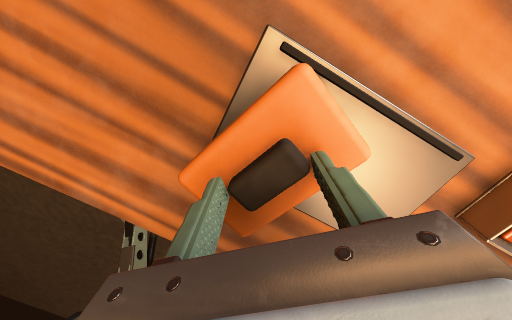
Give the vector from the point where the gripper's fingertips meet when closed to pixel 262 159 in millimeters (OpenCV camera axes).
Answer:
(-4, -13, -13)

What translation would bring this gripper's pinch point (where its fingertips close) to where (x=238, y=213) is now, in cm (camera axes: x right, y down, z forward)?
(-2.4, 3.6, 2.7)

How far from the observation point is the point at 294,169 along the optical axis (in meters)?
0.135

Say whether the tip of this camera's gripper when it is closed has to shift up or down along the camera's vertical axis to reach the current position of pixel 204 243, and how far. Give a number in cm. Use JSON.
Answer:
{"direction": "down", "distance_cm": 3.0}

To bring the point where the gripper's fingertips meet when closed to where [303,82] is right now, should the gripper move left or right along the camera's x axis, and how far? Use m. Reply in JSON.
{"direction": "right", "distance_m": 0.022}

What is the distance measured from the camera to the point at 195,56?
0.671ft

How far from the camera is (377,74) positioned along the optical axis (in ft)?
0.651

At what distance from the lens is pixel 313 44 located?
19.2 cm

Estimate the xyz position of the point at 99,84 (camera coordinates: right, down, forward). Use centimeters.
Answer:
(-17.5, -8.4, 22.4)

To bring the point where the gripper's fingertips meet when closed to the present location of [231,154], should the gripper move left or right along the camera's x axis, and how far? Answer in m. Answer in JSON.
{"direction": "left", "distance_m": 0.028}

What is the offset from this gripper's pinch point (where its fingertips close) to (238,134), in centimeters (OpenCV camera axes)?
(-2.2, -3.1, -0.3)

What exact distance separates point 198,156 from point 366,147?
0.130m

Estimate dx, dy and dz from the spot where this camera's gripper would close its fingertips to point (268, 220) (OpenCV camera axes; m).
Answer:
(0.003, 0.042, 0.029)

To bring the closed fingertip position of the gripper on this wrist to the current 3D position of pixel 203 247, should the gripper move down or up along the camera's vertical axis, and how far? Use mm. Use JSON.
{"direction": "down", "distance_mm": 32}

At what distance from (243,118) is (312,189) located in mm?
79

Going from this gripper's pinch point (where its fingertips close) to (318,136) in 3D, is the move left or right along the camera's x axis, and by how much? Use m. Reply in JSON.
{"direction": "right", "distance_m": 0.037}

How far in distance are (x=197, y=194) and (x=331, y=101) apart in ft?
0.425

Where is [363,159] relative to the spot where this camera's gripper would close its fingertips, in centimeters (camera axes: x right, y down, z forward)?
(7.2, -1.3, -0.2)

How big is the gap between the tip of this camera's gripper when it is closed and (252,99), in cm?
9.4

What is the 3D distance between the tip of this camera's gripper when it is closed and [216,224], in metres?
0.052
